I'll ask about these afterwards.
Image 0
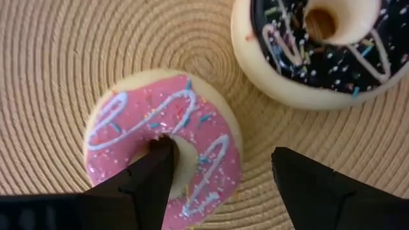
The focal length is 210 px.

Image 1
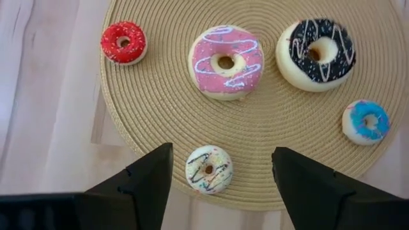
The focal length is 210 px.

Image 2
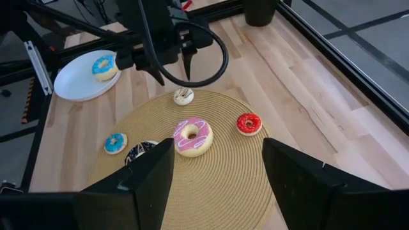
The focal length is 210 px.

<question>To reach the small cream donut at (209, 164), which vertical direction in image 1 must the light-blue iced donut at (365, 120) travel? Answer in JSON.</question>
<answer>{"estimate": "down"}</answer>
